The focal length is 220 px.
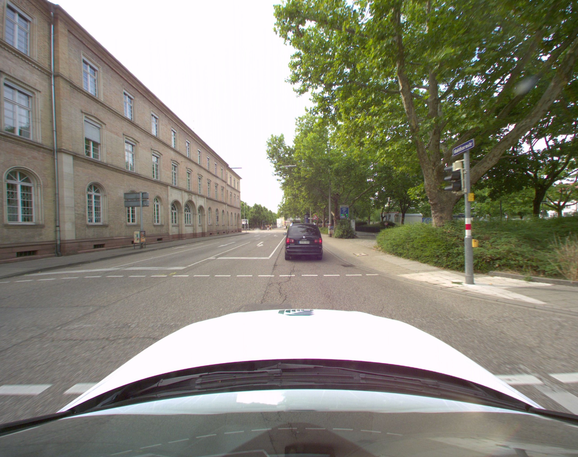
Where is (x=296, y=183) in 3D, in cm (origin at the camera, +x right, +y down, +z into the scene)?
(40, -551, 2739)

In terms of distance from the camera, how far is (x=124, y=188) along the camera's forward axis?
16811mm

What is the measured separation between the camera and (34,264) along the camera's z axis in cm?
994

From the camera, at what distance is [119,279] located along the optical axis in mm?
6687

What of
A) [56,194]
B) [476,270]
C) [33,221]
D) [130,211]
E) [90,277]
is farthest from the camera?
[130,211]

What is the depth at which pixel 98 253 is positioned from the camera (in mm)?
13585

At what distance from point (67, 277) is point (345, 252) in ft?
39.1

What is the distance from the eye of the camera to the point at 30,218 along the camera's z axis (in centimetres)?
1140

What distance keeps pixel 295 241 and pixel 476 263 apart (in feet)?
19.9

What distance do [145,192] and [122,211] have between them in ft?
10.8

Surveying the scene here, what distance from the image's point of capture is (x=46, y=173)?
38.4ft

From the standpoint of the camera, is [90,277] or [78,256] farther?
[78,256]

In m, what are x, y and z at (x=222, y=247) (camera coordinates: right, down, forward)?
(-5.31, 1.48, 16.32)

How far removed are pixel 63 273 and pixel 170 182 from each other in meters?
16.9

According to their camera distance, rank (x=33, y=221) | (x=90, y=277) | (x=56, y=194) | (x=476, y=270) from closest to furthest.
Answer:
(x=476, y=270)
(x=90, y=277)
(x=33, y=221)
(x=56, y=194)

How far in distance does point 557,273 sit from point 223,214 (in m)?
40.8

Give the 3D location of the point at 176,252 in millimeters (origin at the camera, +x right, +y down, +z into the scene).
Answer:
(-7594, 1600, 14093)

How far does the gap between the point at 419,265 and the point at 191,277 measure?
7.83 metres

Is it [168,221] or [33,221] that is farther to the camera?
[168,221]

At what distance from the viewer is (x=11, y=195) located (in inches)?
416

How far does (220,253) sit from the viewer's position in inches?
498

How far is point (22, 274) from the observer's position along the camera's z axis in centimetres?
823

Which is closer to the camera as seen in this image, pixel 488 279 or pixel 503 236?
pixel 488 279
